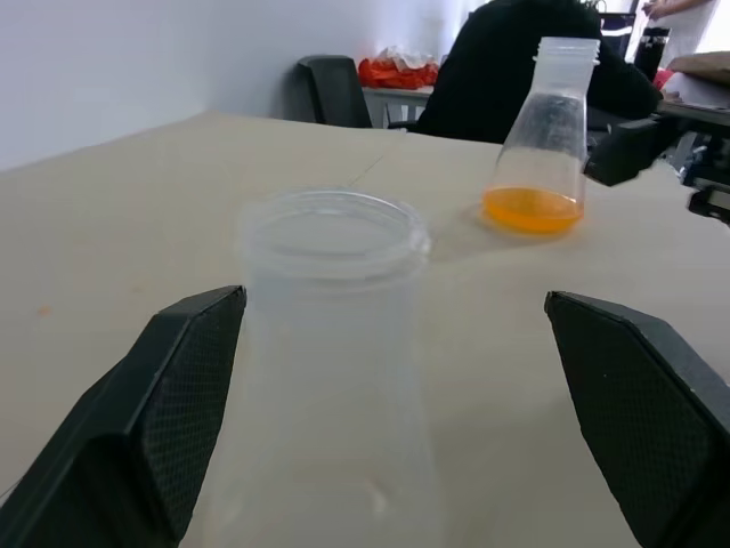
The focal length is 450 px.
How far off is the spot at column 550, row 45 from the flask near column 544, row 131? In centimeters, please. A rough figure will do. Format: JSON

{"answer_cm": 7}

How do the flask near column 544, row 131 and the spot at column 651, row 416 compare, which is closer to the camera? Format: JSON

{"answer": "spot at column 651, row 416"}

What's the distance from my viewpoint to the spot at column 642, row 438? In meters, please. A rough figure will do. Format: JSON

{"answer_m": 0.07}

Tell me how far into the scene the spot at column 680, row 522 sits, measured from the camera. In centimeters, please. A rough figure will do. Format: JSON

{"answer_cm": 6}

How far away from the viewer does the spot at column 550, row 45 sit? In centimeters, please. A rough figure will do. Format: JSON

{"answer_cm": 35}

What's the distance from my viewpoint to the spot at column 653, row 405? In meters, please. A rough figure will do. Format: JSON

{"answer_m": 0.07}

